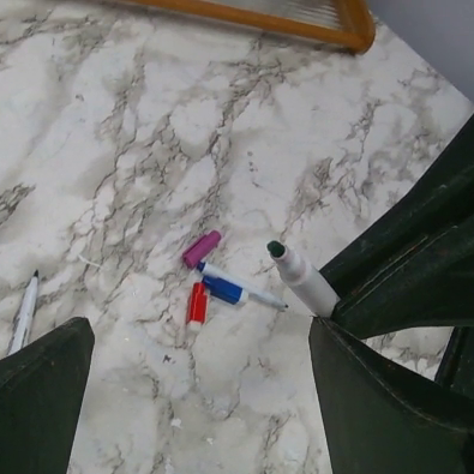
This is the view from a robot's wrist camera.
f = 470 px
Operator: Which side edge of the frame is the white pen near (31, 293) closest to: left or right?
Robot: left
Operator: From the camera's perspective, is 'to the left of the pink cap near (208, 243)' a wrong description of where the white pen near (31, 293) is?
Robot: no
